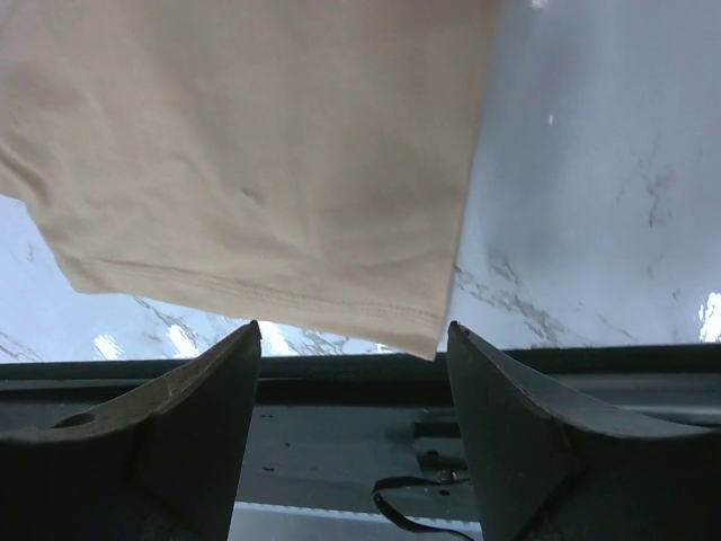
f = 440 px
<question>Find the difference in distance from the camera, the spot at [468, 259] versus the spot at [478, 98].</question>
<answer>around 3.6 centimetres</answer>
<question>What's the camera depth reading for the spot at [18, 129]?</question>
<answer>around 17.0 centimetres</answer>
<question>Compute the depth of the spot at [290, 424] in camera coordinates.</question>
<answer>around 25.5 centimetres</answer>
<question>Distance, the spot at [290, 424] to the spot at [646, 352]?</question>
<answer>around 18.4 centimetres</answer>
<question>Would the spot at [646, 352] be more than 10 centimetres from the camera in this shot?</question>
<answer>yes</answer>
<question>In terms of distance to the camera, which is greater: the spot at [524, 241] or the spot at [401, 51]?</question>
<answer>the spot at [524, 241]</answer>
